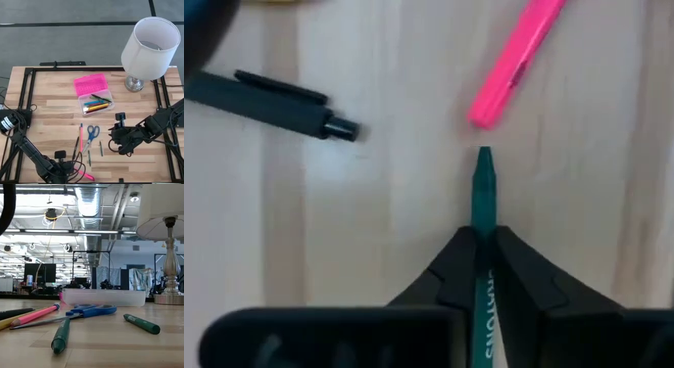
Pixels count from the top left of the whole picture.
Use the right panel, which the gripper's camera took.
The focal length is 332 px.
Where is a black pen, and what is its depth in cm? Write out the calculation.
Pixel: (270, 102)
Edges: (193, 78), (360, 127)
Span in pixels = √((360 − 193)² + (127 − 78)²) = 174 px
Real span ≈ 5.0 cm
Depth = focal length × real span ÷ span in pixels = 332 × 5.0 ÷ 174 = 9.5 cm
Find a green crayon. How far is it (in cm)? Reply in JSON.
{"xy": [483, 184], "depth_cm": 9.5}
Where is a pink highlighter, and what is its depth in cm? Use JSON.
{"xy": [515, 61], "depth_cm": 8.9}
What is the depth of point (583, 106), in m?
0.10
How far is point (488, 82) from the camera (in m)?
0.09
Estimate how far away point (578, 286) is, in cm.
6.7
